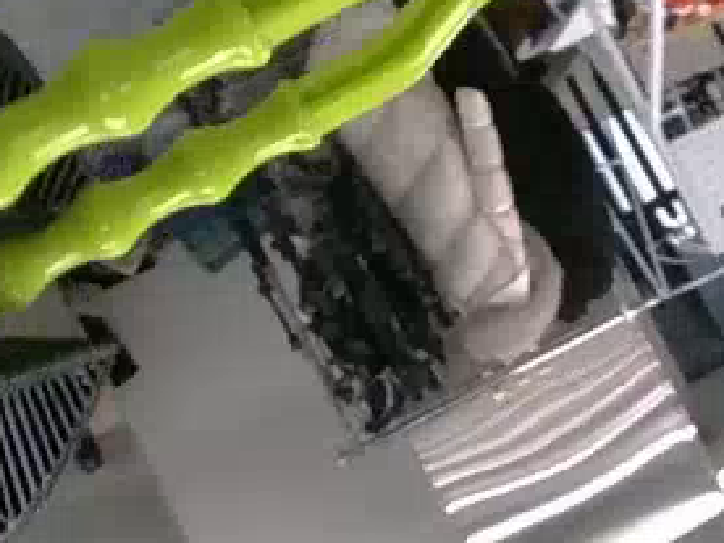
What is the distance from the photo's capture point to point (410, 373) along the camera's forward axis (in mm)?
3344

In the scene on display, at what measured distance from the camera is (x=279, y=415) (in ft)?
15.810

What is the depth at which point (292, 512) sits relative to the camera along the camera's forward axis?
473.9 cm

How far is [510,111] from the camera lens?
345.8 cm

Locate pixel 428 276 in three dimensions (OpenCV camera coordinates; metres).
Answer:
(0.239, 0.020, 3.631)

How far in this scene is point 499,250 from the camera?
3.405 metres

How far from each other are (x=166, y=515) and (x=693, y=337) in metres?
6.072

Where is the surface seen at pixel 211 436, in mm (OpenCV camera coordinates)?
(-701, 778, 4877)

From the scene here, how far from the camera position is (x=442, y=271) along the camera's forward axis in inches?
140.77

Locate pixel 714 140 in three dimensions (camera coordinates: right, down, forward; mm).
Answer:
(567, -210, 1626)

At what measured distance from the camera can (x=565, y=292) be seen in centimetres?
346.6

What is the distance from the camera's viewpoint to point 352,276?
10.933ft

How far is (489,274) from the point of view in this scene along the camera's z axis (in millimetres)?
3455

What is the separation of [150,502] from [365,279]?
1.243 m

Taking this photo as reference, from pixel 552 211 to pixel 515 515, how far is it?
1.199 m

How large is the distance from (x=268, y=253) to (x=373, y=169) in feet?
2.264
